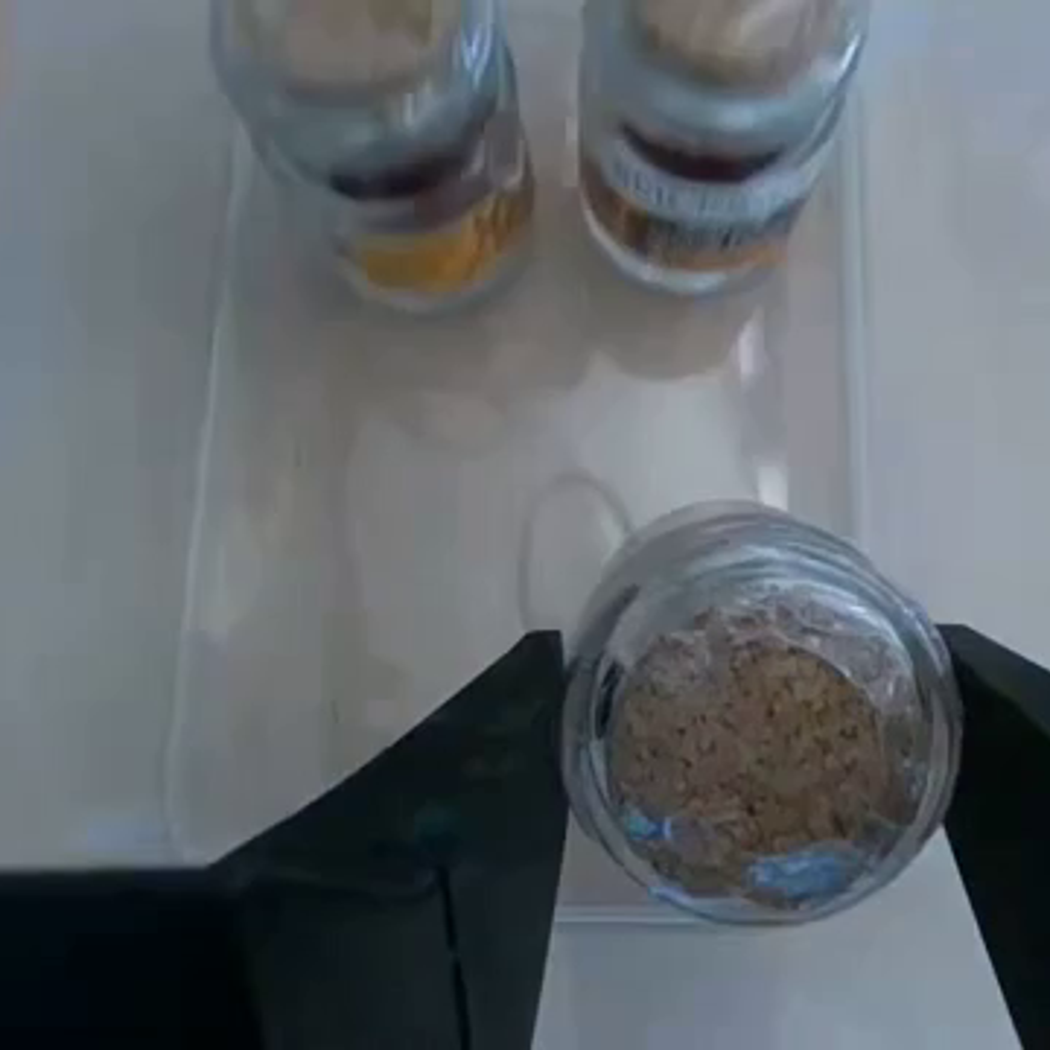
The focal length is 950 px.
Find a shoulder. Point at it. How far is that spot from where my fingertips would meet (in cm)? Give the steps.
Where the fingertips would meet: pixel (734, 685), depth ≈ 10.9 cm
Shoulder: pixel (593, 733), depth ≈ 8.4 cm
Ahead = object depth - fingertip depth = 8.4 - 10.9 = -2.5 cm
Right of the fingertips ≈ -1.5 cm
Down from the fingertips ≈ 0.0 cm
Distance = √(ahead² + right² + down²) = √((-2.5)² + (-1.5)² + 0.0²) = 2.9 cm
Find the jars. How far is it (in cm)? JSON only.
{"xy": [371, 147], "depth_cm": 12.2}
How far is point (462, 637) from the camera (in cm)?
16.5
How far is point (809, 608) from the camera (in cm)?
8.6
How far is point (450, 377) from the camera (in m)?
0.174
